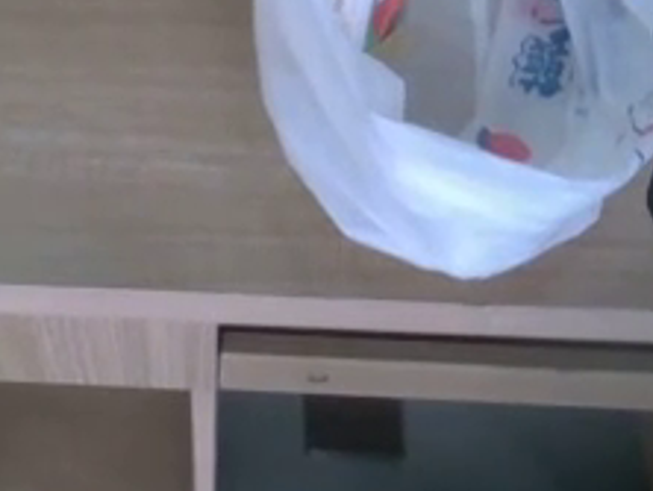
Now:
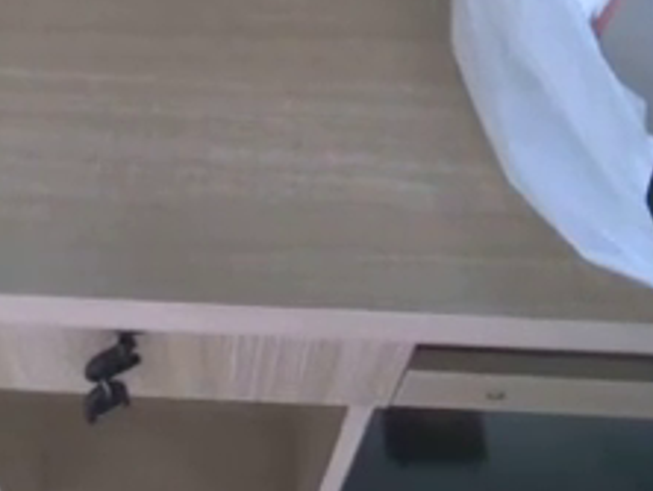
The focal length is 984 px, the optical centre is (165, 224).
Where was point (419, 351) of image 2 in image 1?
[223, 332]
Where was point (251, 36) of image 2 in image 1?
[66, 23]
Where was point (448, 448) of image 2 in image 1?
[366, 437]
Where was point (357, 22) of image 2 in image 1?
[172, 8]
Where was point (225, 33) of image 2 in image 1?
[40, 20]
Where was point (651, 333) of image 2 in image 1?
[424, 310]
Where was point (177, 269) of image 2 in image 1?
out of view
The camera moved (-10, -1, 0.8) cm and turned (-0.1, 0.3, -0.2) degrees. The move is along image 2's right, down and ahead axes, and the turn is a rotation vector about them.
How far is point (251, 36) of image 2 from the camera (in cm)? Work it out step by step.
In image 1: (66, 23)
Lens distortion: small
With the camera's turn undone = (66, 23) rotated by (0.1, -0.3, 0.2) degrees = (61, 21)
Shift in x = 61 - 251 = -190 px
Pixels from centre = 61 - 165 = -104 px
Depth = (focal length * move right - pixels from centre * move ahead) / shift = (984 * (-10) - (-104) * 0.8) / (-190) = (-9840 - (-83.2)) / (-190) = -9756.8 / (-190) = 51.4 cm
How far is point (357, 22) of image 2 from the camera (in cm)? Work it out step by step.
In image 1: (172, 8)
Lens distortion: small
With the camera's turn undone = (172, 8) rotated by (0.1, -0.3, 0.2) degrees = (168, 6)
Shift in x = 168 - 357 = -189 px
Pixels from centre = 168 - 165 = 3 px
Depth = (focal length * move right - pixels from centre * move ahead) / shift = (984 * (-10) - 3 * 0.8) / (-189) = (-9840 - 2.4) / (-189) = -9842.4 / (-189) = 52.1 cm
